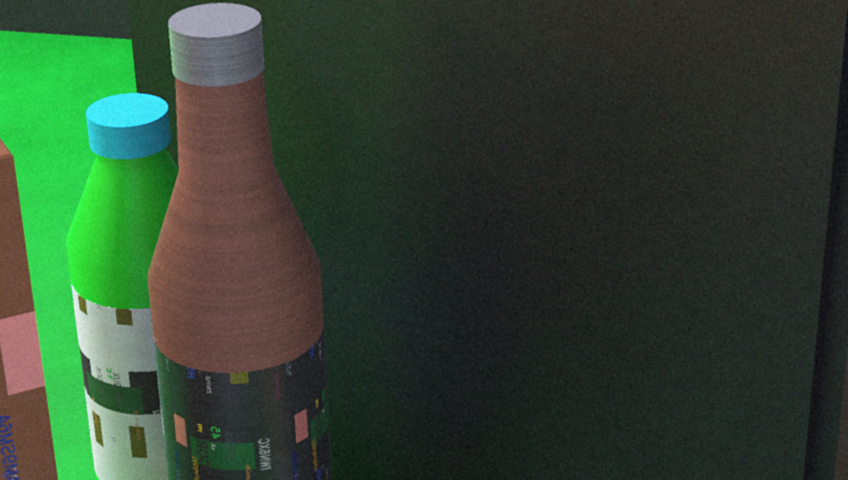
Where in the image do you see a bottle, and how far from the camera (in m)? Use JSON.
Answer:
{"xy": [234, 275], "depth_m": 0.616}

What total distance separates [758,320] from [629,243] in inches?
2.11

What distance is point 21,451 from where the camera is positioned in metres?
0.565

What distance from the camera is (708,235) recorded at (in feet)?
1.730

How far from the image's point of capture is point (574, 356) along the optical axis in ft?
1.966

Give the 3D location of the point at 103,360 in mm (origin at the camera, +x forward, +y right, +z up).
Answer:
(709, -123, -46)

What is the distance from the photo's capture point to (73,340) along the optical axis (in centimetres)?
87.2

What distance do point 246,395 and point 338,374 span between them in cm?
10.6

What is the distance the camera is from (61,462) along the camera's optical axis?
78.4 cm

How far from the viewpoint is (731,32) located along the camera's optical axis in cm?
49.5

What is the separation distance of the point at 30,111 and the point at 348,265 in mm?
461

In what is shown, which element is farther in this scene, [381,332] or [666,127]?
[381,332]

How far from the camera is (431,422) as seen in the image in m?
0.687

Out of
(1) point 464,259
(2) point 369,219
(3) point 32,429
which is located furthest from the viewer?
(2) point 369,219

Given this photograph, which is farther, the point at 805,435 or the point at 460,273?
the point at 460,273

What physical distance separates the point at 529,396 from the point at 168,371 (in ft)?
0.410

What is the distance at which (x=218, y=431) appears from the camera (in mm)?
640

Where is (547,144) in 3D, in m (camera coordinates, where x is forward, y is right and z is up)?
(0.577, 0.038, 0.030)
